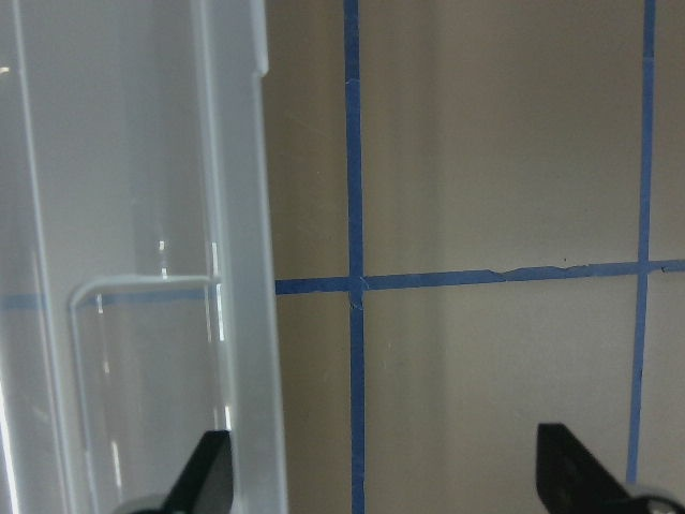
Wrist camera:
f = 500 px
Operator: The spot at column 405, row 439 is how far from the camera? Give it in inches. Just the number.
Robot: 14.6
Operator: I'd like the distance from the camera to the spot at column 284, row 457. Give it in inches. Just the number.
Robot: 13.8
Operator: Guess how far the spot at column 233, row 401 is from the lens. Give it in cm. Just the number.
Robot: 33.9
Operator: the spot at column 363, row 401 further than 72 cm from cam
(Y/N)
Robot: N
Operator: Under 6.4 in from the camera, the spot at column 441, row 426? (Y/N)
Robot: N
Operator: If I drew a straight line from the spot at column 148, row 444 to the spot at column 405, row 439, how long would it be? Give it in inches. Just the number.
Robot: 7.1
